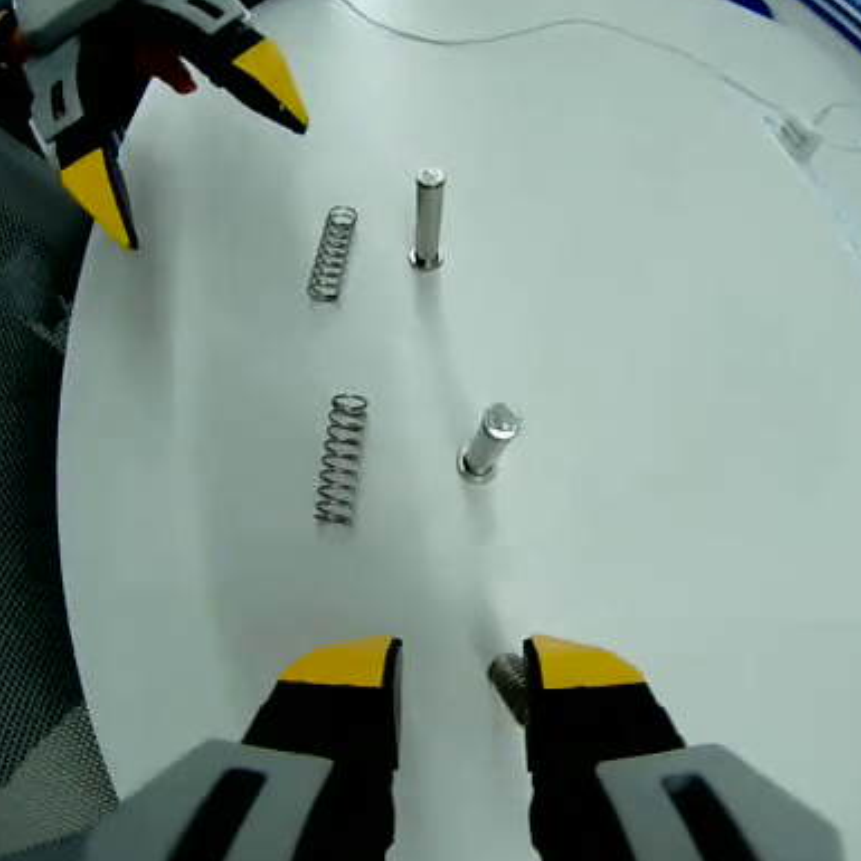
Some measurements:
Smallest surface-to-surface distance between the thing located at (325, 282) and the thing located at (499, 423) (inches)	3.8
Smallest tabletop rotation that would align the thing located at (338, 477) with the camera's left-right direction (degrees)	84
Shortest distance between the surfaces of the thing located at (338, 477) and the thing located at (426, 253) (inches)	2.8
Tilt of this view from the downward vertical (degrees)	17
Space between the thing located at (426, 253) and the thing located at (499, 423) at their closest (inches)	3.7
